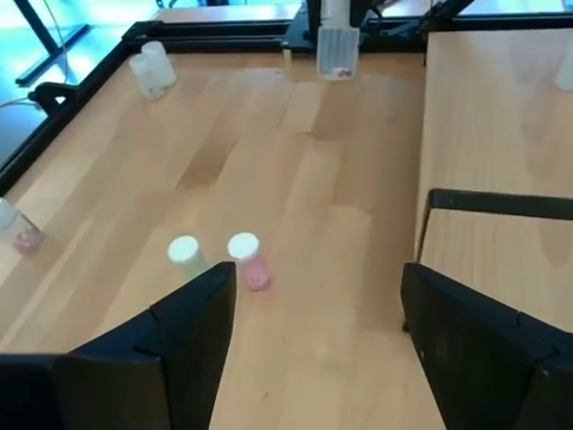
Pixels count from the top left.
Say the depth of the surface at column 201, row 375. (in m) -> ~0.078 meters
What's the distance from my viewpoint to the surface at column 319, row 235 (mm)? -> ~397 millimeters
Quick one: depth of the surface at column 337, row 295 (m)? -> ~0.353 meters
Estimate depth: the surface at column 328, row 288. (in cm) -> ~35.8 centimeters
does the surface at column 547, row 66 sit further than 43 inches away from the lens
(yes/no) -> No
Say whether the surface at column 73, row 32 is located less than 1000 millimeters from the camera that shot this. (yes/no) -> No
